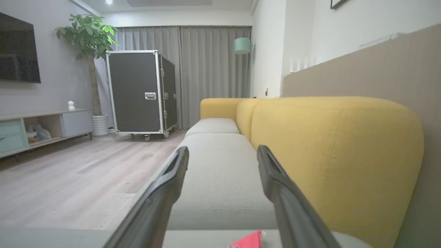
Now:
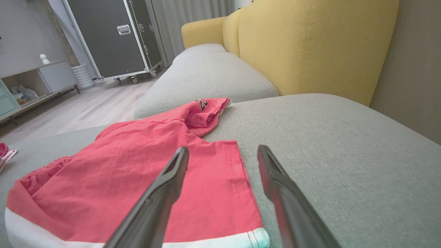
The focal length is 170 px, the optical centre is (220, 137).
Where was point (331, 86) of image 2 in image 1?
[355, 220]
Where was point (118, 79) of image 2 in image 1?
[131, 134]
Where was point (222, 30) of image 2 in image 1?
[236, 110]
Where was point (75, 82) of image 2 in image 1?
[91, 129]
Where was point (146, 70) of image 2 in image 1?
[161, 131]
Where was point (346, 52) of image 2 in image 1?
[371, 189]
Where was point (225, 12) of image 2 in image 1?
[241, 93]
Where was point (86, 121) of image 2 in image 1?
[84, 176]
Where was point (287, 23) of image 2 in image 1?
[307, 146]
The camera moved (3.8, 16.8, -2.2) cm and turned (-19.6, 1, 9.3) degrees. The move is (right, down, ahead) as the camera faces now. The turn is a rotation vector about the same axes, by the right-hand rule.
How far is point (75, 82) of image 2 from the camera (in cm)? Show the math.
In image 1: (91, 129)
Lens distortion: too large to triangulate
Estimated depth: about 237.8 cm
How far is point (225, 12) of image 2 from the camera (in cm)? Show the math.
In image 1: (241, 93)
Lens distortion: small
With the camera's turn undone = (241, 93) rotated by (19.6, -1, -9.3) degrees = (227, 19)
Parallax in y = 19 - 12 = 7 px, too small to triangulate
Estimated depth: about 294.4 cm
